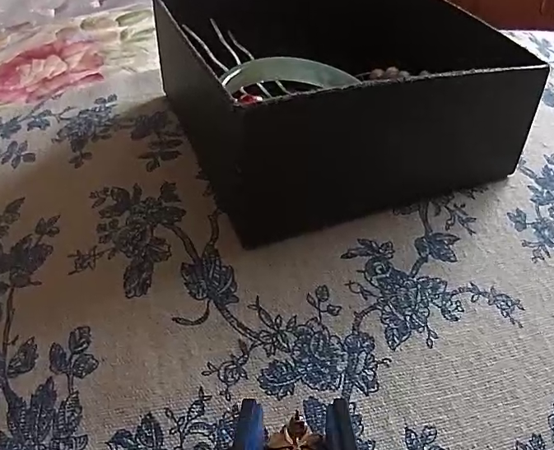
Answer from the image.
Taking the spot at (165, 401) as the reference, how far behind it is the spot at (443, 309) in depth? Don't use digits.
one inch

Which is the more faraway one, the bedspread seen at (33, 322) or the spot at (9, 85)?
the spot at (9, 85)

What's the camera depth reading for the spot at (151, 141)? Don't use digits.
nine inches

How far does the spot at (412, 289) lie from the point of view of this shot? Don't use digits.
six inches

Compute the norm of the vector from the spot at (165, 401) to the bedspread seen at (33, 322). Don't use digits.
two inches

